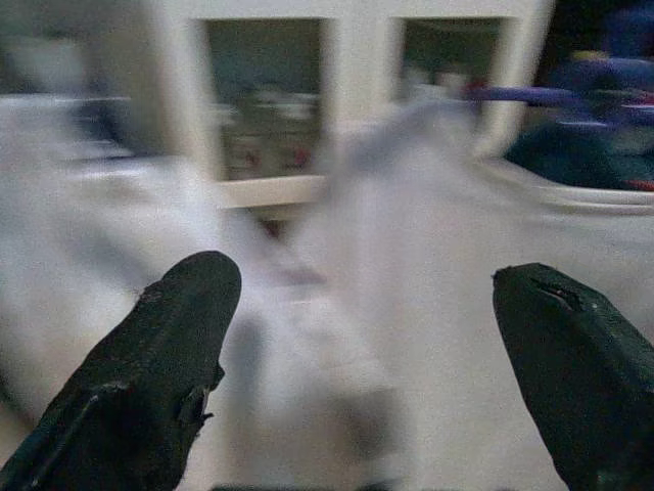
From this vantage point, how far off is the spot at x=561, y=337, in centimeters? 7.4 centimeters
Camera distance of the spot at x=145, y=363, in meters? 0.062 meters
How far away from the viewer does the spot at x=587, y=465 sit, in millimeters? 69 millimeters
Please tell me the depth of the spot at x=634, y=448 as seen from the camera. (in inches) 2.4 inches
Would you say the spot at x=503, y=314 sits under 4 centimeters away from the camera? nope
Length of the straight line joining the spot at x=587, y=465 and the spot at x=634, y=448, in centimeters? 1.0 centimeters
